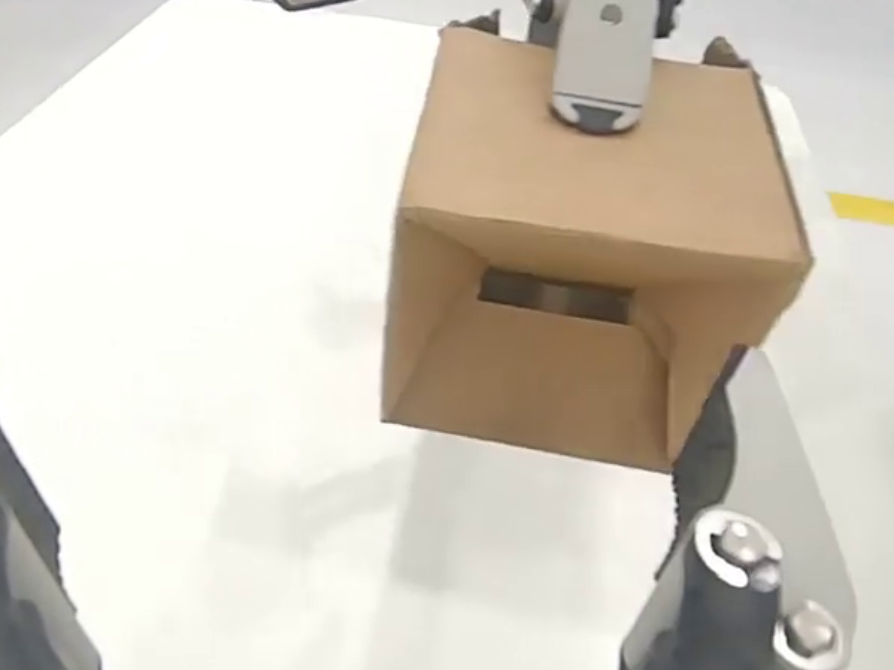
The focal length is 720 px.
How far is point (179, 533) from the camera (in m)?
0.30
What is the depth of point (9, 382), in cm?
35.8
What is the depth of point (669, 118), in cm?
16.5
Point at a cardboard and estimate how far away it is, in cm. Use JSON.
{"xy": [690, 243], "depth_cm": 13.7}
